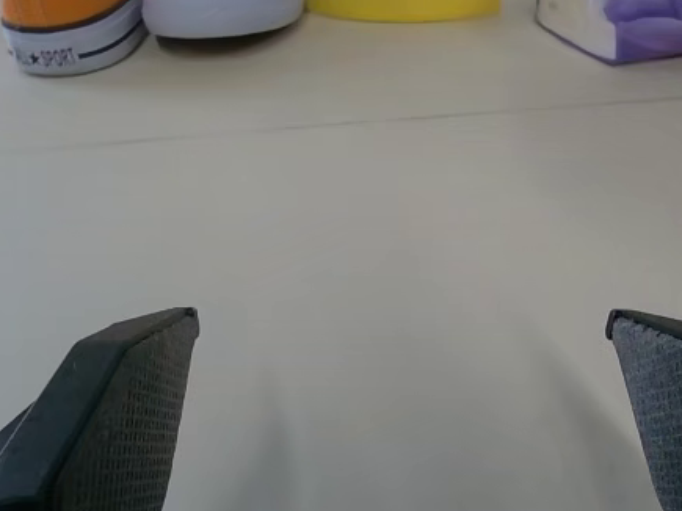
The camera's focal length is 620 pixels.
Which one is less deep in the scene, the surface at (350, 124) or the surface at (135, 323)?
The surface at (135, 323).

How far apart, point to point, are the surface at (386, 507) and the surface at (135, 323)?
Roughly 6.8 cm.

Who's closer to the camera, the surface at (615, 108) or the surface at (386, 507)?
The surface at (386, 507).

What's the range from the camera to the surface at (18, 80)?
Roughly 36.7 cm.

